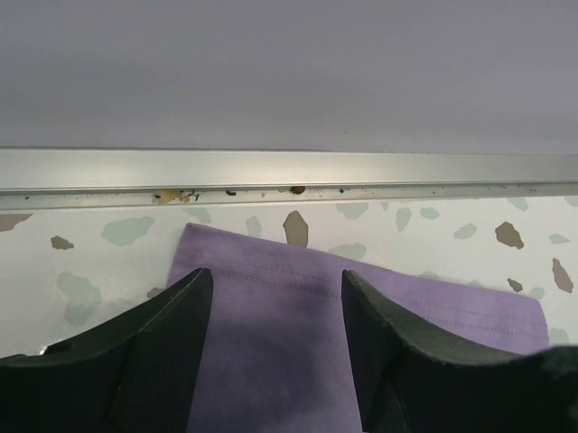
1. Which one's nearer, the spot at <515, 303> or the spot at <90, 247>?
spot at <90, 247>
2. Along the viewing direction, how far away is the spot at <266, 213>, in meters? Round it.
0.17
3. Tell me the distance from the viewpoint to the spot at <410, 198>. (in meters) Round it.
0.21
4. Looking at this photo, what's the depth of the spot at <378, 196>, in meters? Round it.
0.21
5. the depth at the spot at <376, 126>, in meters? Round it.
0.20
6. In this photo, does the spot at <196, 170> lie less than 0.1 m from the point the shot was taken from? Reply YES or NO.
NO
